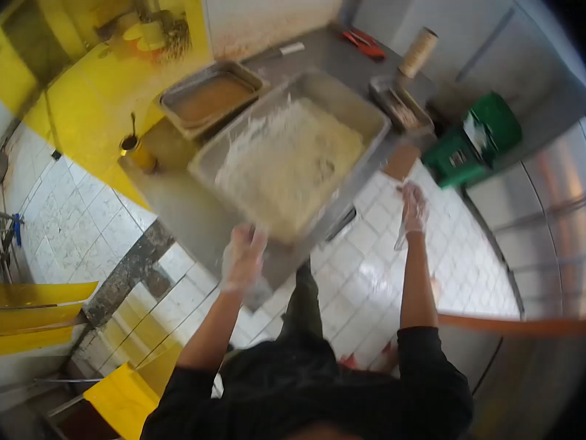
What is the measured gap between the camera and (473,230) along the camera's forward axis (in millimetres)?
1556

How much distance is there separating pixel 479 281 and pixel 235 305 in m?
2.204

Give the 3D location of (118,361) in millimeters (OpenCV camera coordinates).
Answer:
(-1105, 928, 902)

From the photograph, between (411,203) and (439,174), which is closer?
(411,203)

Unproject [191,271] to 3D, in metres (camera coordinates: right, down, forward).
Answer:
(-0.611, 0.315, 1.242)

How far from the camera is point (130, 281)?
3.683 feet

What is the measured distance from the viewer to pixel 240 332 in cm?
122.3

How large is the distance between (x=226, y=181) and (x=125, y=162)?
0.352m

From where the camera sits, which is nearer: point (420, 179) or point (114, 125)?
point (114, 125)

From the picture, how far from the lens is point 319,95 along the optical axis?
73.2cm

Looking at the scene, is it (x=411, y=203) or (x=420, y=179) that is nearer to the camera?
(x=411, y=203)

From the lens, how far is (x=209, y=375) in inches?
13.38

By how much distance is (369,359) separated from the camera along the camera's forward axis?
4.055 ft

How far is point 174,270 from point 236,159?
3.108ft

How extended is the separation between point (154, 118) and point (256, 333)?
3.991 ft

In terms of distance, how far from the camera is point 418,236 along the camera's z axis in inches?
16.90

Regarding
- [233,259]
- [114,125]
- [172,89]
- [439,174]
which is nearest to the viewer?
[233,259]

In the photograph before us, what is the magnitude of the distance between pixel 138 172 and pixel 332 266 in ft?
3.833

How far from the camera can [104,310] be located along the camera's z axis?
0.991 meters

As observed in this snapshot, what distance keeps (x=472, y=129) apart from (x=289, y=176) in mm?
1423

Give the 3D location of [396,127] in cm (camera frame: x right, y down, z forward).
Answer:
(39.9, -34.8, 73.7)

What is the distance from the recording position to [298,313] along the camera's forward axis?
70.6 centimetres

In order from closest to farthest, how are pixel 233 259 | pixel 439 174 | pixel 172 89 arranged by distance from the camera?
pixel 233 259, pixel 172 89, pixel 439 174
